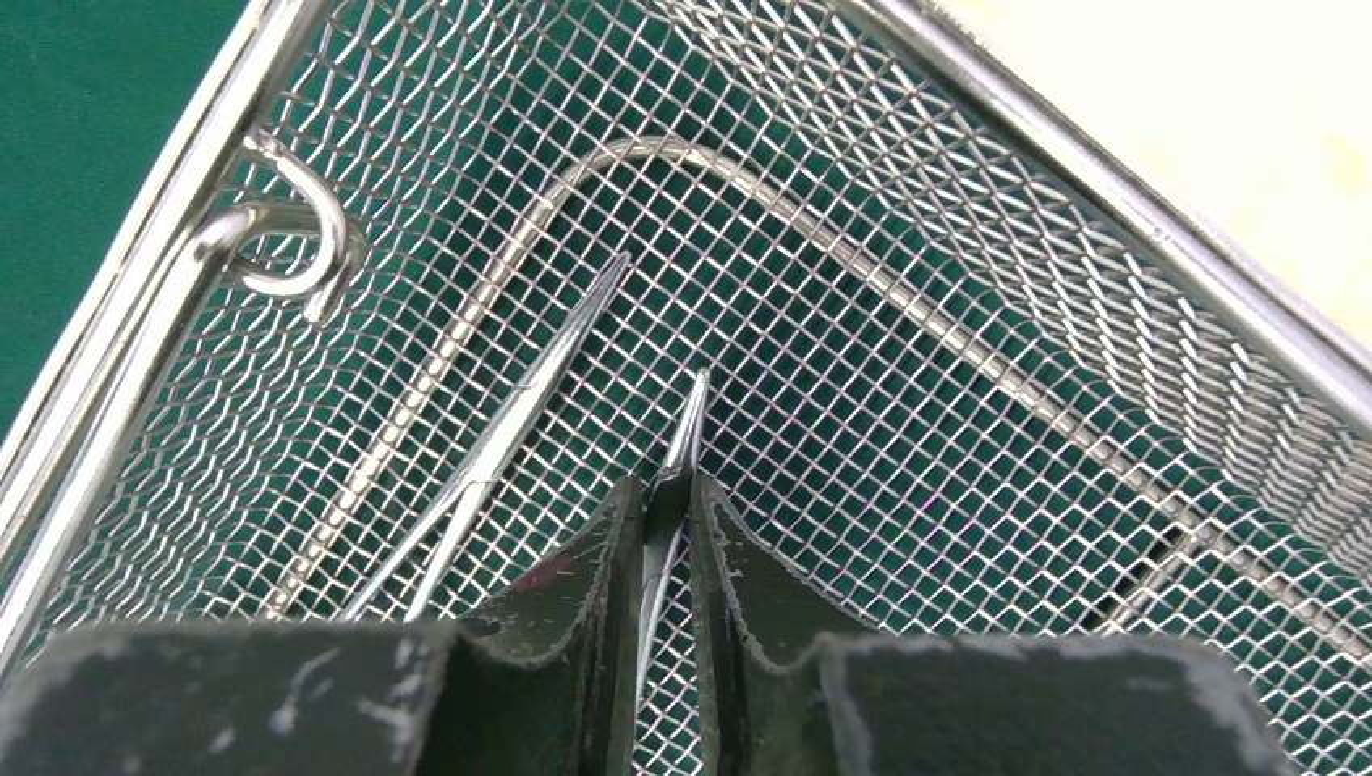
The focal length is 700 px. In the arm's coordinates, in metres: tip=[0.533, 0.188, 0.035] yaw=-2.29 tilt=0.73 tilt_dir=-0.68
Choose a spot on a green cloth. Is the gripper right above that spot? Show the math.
Green cloth: at (102, 60)
Going straight down, the gripper lands at: (668, 488)
Offset right in the image ~ -0.121 m
Offset up in the image ~ 0.090 m
Image right, in the arm's axes = (cos(yaw), sin(yaw)) = (cos(-2.29), sin(-2.29)) = (-0.659, -0.752)
Image up, in the arm's axes = (-sin(yaw), cos(yaw)) = (0.752, -0.659)
Move = offset right * image right + offset up * image up = -0.121 * (-0.659, -0.752) + 0.090 * (0.752, -0.659) = (0.147, 0.032) m
Target = tip + move = (0.533, 0.188) + (0.147, 0.032) = (0.680, 0.220) m
Length of the move = sqrt(0.147**2 + 0.032**2) = 0.150 m
Lined up (within 0.02 m)? 0.150 >= 0.02, so no
